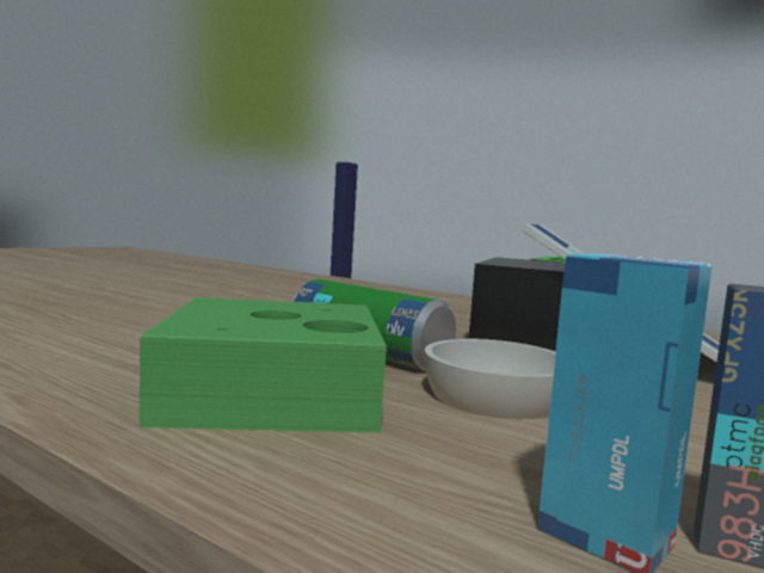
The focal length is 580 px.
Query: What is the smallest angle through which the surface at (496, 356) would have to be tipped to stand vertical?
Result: 11 deg
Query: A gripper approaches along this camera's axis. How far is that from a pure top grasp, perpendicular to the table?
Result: 83 deg
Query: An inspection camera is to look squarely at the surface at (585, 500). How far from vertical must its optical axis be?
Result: 90 deg
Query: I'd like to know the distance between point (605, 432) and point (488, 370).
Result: 0.214 metres
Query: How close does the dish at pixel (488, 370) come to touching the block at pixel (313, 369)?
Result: 0.034 metres
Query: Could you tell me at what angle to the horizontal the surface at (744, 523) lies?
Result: 90 deg
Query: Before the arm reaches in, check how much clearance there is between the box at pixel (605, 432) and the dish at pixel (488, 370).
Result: 0.092 metres
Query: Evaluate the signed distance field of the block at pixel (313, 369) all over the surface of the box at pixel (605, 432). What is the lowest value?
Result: 0.101 metres
